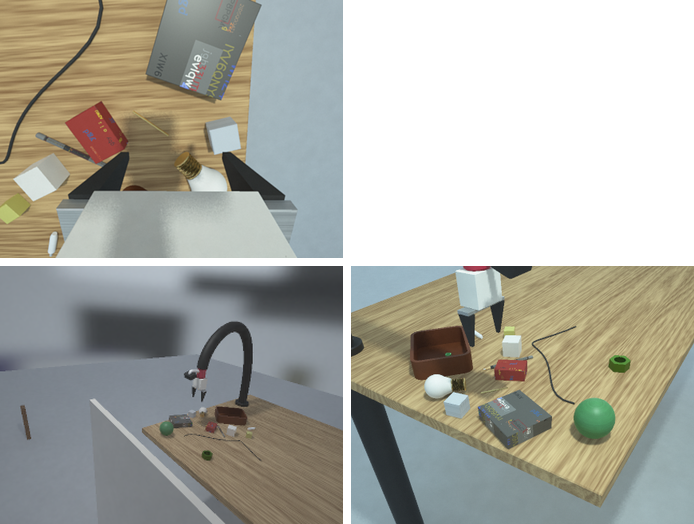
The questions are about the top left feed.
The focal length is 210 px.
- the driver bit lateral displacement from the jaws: Left by 3.2cm.
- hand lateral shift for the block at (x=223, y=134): Right by 5.6cm.
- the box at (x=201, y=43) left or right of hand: Right.
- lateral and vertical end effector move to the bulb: Right by 3.1cm; down by 7.9cm.
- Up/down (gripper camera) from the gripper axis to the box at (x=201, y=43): Up.
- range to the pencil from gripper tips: 19.9cm.
